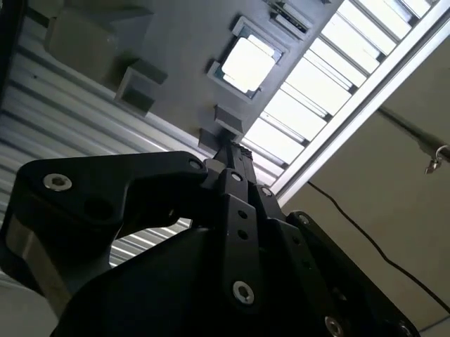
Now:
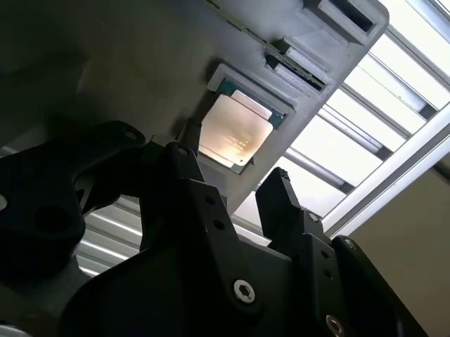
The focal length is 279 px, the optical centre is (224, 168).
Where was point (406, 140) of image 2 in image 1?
[366, 78]
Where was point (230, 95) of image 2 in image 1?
[247, 38]
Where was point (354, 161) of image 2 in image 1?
[331, 94]
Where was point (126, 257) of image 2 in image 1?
hidden
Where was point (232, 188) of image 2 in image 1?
[244, 113]
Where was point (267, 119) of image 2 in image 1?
[271, 56]
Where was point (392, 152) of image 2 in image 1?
[357, 88]
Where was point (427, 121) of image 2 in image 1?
[379, 63]
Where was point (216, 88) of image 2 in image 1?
[238, 33]
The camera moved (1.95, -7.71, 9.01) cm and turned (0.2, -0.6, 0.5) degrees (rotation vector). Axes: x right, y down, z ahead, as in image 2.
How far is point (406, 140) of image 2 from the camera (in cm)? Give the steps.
Match in image 1: (366, 78)
Lens distortion: small
With the camera's turn undone = (366, 78) rotated by (-0.2, 0.6, -0.5) degrees = (369, 77)
Shift in y = 77 − 140 = -63 px
Pixels from centre = 77 − 168 = -91 px
Depth = (focal length × move down − pixels from centre × move ahead) / shift = (279 × (-7.71) − (-91) × 9.01) / (-63) = (-2151.09 − (-819.91)) / (-63) = -1331.18 / (-63) = 21.1 cm
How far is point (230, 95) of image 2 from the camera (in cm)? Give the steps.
Match in image 1: (247, 38)
Lens distortion: small
With the camera's turn undone = (247, 38) rotated by (-0.2, 0.6, -0.5) degrees = (249, 39)
Shift in y = 39 − 95 = -56 px
Pixels from centre = 39 − 168 = -129 px
Depth = (focal length × move down − pixels from centre × move ahead) / shift = (279 × (-7.71) − (-129) × 9.01) / (-56) = (-2151.09 − (-1162.29)) / (-56) = -988.8 / (-56) = 17.7 cm
